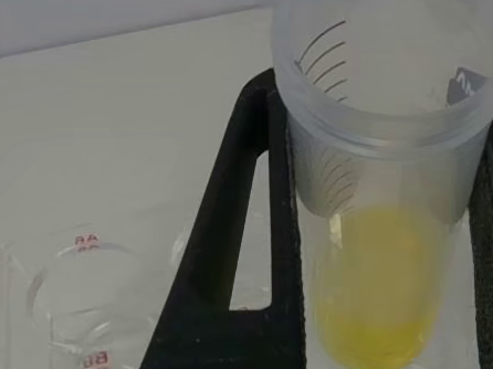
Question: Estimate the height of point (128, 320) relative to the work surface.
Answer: It's 0.0 cm up.

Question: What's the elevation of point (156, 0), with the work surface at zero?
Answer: It's 1.7 cm up.

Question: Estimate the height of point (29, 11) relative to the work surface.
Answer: It's 2.4 cm up.

